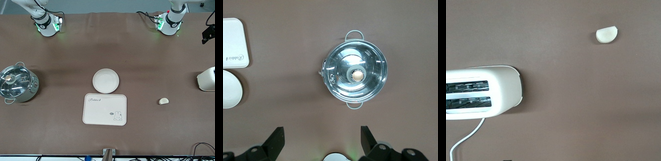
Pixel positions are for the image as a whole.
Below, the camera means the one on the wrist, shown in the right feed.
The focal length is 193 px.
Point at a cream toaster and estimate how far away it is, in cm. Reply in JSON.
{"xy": [471, 91], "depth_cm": 49.3}
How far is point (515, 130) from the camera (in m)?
0.664
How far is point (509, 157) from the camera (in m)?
0.685
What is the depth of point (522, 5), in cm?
58.4
